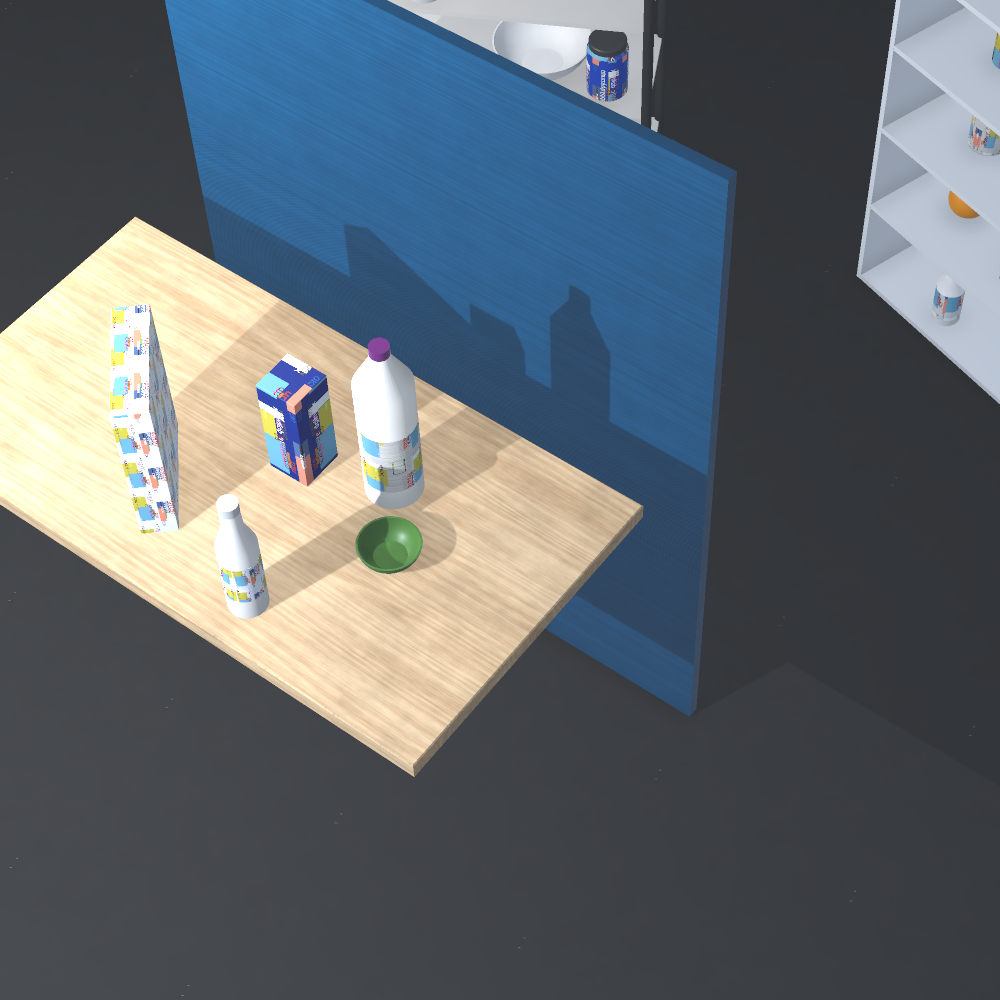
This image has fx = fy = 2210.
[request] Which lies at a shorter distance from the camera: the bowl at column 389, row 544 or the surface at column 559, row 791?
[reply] the bowl at column 389, row 544
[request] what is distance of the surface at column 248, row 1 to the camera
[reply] about 3.3 metres
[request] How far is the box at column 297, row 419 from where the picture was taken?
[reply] about 3.1 metres
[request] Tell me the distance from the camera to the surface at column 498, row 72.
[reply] about 3.0 metres
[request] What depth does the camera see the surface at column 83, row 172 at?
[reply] about 4.8 metres
